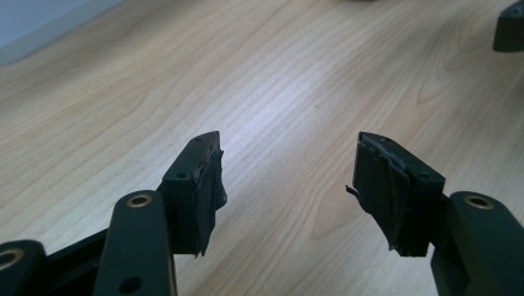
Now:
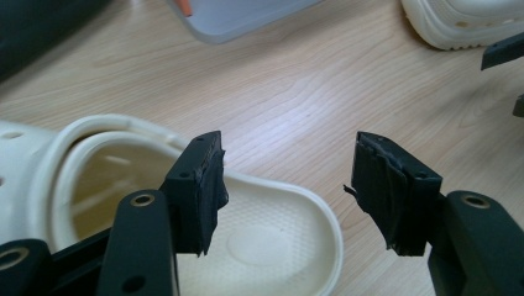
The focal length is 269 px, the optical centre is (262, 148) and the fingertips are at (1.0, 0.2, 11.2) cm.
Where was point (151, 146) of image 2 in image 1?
out of view
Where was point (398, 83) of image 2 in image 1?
[318, 58]
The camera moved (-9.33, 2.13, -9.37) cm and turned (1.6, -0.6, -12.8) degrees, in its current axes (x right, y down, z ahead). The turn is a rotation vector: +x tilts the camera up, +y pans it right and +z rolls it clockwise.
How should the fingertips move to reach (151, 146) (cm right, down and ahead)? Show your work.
In image 1: out of view, so can't triangulate
Depth by eye ≈ 12.8 cm
Right of the camera = (x - centre x) × depth / focal length = (151 - 262) × 12.8 / 269 = -5.3 cm
Down from the camera = (y - centre y) × depth / focal length = (146 - 148) × 12.8 / 269 = -0.1 cm
Offset = (right, down, depth) - fingertips = (-5.3, -0.1, 12.8) - (1.0, 0.2, 11.2) = (-6.3, -0.3, 1.6) cm
Would closing now pinch that exact spot? no
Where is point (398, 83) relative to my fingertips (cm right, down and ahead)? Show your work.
In image 1: (318, 58)
Lens distortion: small
Without the rotation = (318, 58) rotated by (-1.6, 0.6, 12.8) degrees = (338, 81)
Disparity in x = 338 - 398 = -60 px
Pixels from centre = 338 - 262 = 76 px
Depth = (focal length × move right - pixels from centre × move ahead) / disparity = (269 × (-9.33) - 76 × (-9.37)) / (-60) = (-2509.77 - (-712.12)) / (-60) = -1797.65 / (-60) = 30.0 cm
Right of the camera = (x - centre x) × depth / focal length = (398 - 262) × 30.0 / 269 = 15.2 cm
Down from the camera = (y - centre y) × depth / focal length = (83 - 148) × 30.0 / 269 = -7.2 cm
Offset = (right, down, depth) - fingertips = (15.2, -7.2, 30.0) - (1.0, 0.2, 11.2) = (14.2, -7.4, 18.8) cm
Would closing now pinch that exact spot? no
